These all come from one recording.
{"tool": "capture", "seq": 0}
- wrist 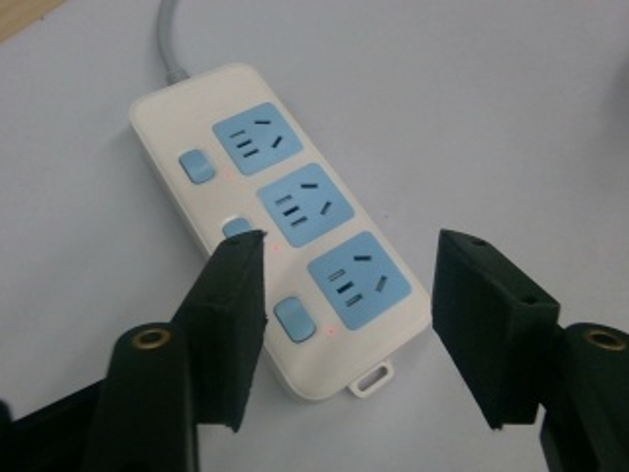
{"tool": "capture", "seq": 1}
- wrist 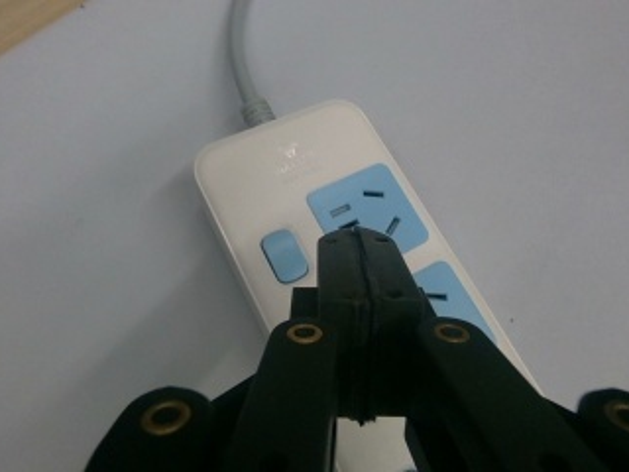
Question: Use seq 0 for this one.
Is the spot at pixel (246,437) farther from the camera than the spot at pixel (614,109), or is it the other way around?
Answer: Of the spot at pixel (246,437) and the spot at pixel (614,109), the one with the larger depth is the spot at pixel (614,109).

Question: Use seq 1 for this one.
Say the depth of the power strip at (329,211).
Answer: The distance between the lens and the power strip at (329,211) is 14.9 centimeters.

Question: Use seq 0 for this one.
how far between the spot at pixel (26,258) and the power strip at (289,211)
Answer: Taking depth into account, the spot at pixel (26,258) and the power strip at (289,211) are 12.6 centimeters apart.

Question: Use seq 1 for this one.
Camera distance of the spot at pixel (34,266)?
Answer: The depth of the spot at pixel (34,266) is 15.8 centimeters.

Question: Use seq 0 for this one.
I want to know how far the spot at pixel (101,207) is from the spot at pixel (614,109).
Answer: The segment joining the spot at pixel (101,207) and the spot at pixel (614,109) has a length of 32.5 centimeters.

